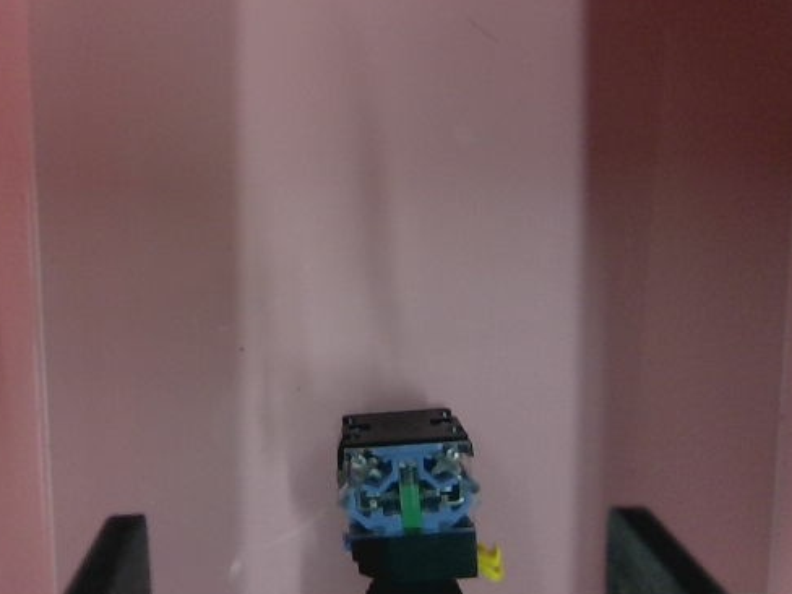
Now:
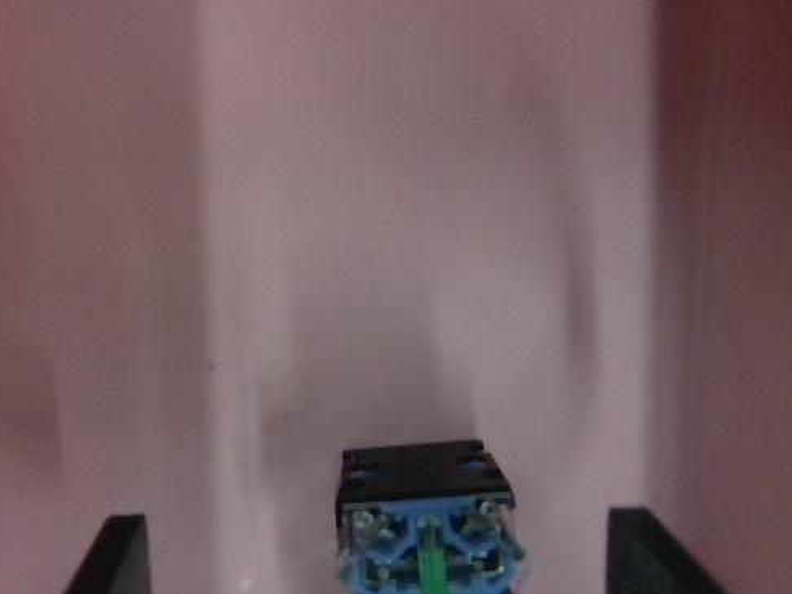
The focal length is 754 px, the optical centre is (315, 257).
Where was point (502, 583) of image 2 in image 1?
[462, 510]
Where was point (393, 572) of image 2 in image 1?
[380, 502]
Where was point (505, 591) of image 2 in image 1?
[464, 516]
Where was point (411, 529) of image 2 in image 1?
[394, 469]
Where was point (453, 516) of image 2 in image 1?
[426, 459]
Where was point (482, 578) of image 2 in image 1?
[447, 506]
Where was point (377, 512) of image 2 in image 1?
[369, 455]
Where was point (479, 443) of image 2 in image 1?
[447, 410]
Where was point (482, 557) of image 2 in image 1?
[448, 491]
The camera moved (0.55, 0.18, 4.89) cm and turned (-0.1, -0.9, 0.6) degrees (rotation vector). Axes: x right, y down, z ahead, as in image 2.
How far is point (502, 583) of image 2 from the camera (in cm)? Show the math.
In image 1: (462, 510)
Lens distortion: small
Corrected for the turn = (462, 510) rotated by (0.1, 0.9, -0.6) degrees = (477, 508)
Parallax in y = 508 - 583 = -75 px
Pixels from centre = 508 - 257 = 251 px
Depth = (focal length * move down - pixels from centre * move ahead) / parallax = (754 * 0.18 - 251 * 4.89) / (-75) = (135.72 - 1227.39) / (-75) = -1091.67 / (-75) = 14.6 cm
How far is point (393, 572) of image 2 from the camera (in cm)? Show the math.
In image 1: (380, 502)
Lens distortion: small
Corrected for the turn = (380, 502) rotated by (0.1, 0.9, -0.6) degrees = (394, 500)
Parallax in y = 500 - 572 = -72 px
Pixels from centre = 500 - 257 = 243 px
Depth = (focal length * move down - pixels from centre * move ahead) / parallax = (754 * 0.18 - 243 * 4.89) / (-72) = (135.72 - 1188.27) / (-72) = -1052.55 / (-72) = 14.6 cm
